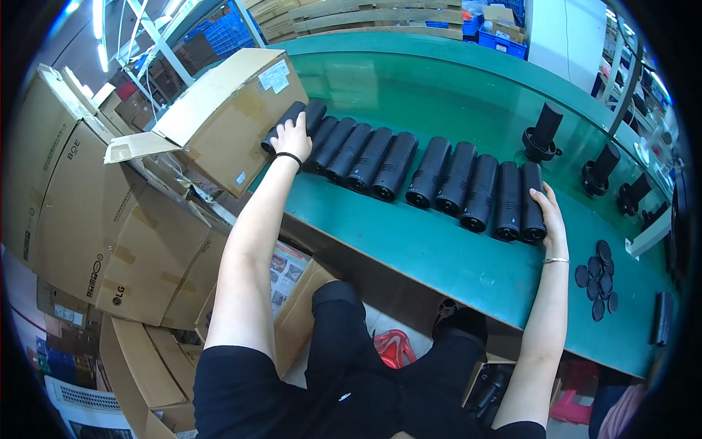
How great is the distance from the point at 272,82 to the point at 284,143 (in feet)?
0.771

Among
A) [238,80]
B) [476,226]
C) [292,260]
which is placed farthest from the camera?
[292,260]

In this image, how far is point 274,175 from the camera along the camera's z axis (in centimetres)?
36.7

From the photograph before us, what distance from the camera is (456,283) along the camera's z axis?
1.165 ft

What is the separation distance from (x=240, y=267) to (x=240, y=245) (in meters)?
0.036

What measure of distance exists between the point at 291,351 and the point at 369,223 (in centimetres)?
67.8

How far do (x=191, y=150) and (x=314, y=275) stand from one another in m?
0.629

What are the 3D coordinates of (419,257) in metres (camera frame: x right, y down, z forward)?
(0.135, 0.065, 0.399)

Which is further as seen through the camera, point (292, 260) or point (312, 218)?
point (292, 260)

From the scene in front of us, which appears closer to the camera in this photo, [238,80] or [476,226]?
[476,226]

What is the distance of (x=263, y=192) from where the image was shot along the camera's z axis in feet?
1.140

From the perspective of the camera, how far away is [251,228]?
310 mm

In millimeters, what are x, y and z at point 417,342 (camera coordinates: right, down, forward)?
(338, 572, 923)

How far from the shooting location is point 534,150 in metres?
0.386

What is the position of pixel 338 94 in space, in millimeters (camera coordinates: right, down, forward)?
(-69, -1175, 1838)

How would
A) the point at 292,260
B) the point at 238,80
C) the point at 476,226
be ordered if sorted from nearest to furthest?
the point at 476,226, the point at 238,80, the point at 292,260

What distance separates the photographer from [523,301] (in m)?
0.301

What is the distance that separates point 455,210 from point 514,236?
13.1cm

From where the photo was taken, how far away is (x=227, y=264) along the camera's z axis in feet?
0.894

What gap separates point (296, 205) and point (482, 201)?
40.3cm

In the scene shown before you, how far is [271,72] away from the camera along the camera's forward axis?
1.561ft

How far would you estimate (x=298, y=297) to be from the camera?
81.0cm
